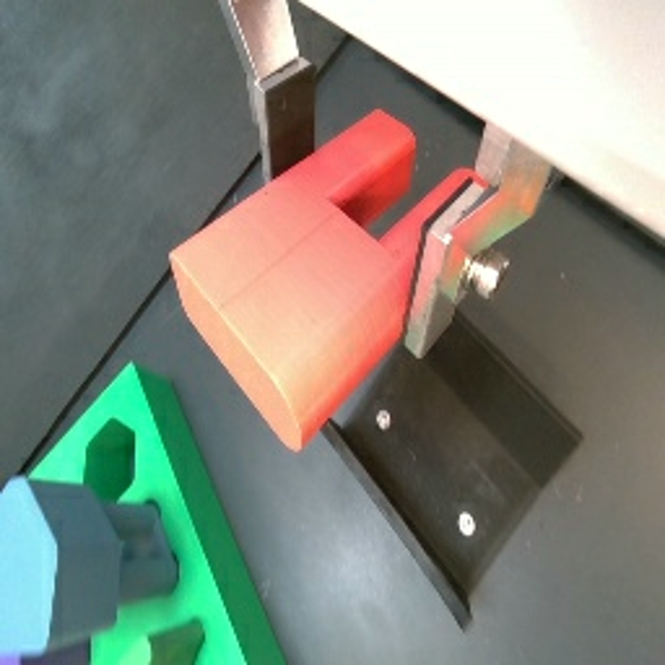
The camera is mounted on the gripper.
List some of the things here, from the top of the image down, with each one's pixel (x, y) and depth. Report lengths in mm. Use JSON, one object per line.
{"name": "green plastic board", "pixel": [136, 445], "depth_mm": 308}
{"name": "black metal bracket", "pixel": [453, 445], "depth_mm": 283}

